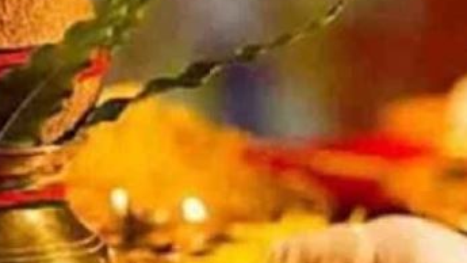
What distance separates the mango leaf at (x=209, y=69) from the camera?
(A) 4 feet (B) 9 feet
(A)
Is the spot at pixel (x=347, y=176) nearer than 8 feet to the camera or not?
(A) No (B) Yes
(B)
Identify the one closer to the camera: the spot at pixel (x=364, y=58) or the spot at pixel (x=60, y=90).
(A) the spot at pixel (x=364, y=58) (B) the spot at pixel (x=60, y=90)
(B)
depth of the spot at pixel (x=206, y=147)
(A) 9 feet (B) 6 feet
(B)
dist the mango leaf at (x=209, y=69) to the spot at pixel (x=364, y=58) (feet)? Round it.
2 feet
